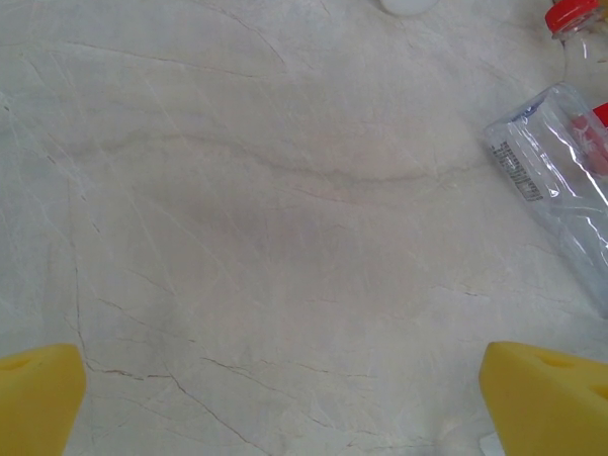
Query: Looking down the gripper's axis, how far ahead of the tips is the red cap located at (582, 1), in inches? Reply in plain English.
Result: Measured along the approach axis, the fingertips are short of the red cap located at (582, 1) by 9.5 in.
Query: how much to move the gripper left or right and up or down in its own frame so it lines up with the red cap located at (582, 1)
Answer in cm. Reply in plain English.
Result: The in-plane displacement from the gripper axis to the red cap located at (582, 1) amounts to 21.0 cm right and 8.5 cm up.
